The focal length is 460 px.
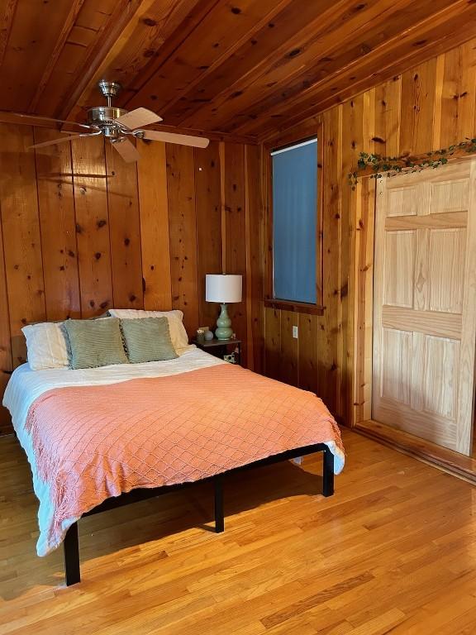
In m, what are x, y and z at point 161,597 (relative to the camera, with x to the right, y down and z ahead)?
(-0.32, 1.17, 1.94)

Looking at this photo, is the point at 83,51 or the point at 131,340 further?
the point at 131,340

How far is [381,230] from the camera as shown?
3.53 metres

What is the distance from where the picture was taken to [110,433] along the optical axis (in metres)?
2.14

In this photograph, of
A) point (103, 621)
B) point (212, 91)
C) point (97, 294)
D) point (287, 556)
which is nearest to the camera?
point (103, 621)

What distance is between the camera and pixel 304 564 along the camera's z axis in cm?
212

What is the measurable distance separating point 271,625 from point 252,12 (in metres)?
2.81

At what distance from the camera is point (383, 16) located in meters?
2.46

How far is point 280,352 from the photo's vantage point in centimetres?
461

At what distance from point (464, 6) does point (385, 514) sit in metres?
2.69

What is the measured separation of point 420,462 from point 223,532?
147 cm

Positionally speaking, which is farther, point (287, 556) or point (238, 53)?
point (238, 53)

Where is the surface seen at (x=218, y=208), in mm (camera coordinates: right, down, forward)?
(-190, -1063, 4531)

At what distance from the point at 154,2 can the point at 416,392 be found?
9.47 feet

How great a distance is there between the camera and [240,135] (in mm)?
4512

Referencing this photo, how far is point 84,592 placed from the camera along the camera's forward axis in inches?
78.0

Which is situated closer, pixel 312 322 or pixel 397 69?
pixel 397 69

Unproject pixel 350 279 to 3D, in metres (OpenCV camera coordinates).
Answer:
(0.88, -0.30, 3.62)

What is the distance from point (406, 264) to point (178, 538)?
7.72 feet

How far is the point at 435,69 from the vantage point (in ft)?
9.52

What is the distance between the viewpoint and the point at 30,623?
1.80 metres

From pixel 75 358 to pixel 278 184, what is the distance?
8.12 ft

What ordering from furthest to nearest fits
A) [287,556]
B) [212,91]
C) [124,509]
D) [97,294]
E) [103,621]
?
1. [97,294]
2. [212,91]
3. [124,509]
4. [287,556]
5. [103,621]
